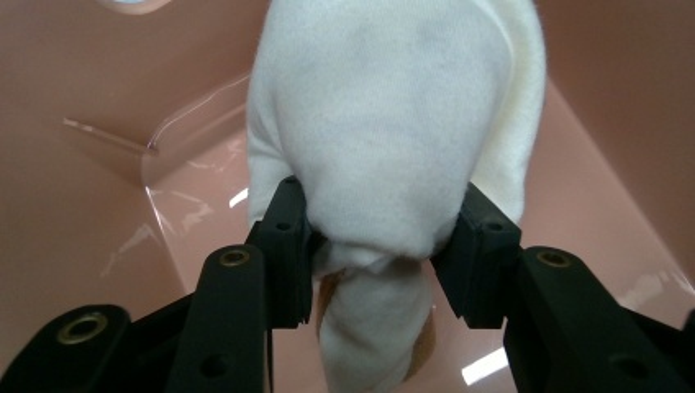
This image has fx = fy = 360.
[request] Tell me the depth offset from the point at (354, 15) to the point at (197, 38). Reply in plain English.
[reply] The camera's distance to the point at (197, 38) is greater than its distance to the point at (354, 15) by 5.3cm.
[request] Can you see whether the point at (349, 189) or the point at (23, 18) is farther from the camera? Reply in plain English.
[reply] From the camera's viewpoint, the farther of the point at (349, 189) and the point at (23, 18) is the point at (23, 18).
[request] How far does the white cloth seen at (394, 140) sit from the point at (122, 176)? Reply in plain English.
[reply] Between the point at (122, 176) and the white cloth seen at (394, 140), the distance is 12.7cm.
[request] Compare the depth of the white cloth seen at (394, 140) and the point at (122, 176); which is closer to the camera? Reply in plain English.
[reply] Weighing the white cloth seen at (394, 140) against the point at (122, 176) for camera distance, the nearer is the white cloth seen at (394, 140).
